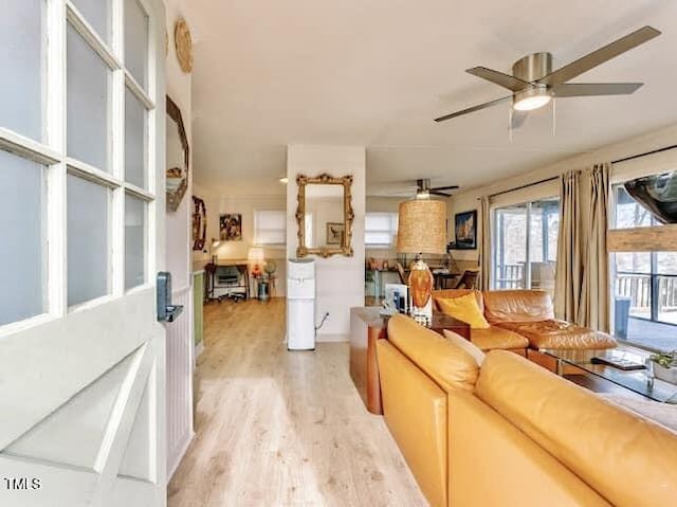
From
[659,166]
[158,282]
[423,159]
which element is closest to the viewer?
[158,282]

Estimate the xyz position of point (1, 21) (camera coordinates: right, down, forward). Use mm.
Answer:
(-470, -323, 515)

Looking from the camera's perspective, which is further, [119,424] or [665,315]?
[665,315]

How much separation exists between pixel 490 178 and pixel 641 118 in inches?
119

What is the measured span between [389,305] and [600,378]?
139cm

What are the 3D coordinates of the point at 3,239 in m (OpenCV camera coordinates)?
(-0.48, -0.02, 0.53)

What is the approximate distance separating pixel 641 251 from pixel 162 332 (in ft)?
15.7

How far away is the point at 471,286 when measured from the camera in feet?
22.9

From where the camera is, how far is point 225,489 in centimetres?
171

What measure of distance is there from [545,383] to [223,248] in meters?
7.97

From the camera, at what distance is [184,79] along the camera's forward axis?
209 centimetres

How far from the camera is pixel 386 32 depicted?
211 cm

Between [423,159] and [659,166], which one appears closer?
[659,166]

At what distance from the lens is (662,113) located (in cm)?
340

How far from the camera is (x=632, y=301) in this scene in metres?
4.42

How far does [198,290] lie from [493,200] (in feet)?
18.1

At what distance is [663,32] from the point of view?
6.95ft

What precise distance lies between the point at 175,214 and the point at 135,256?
38.6 inches

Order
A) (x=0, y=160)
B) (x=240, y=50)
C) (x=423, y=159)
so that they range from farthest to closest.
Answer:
(x=423, y=159) > (x=240, y=50) > (x=0, y=160)

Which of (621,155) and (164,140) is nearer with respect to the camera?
(164,140)

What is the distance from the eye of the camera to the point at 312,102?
3121mm

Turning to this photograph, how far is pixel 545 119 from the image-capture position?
3594mm

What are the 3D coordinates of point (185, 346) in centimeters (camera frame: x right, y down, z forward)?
(-85, 52, 206)
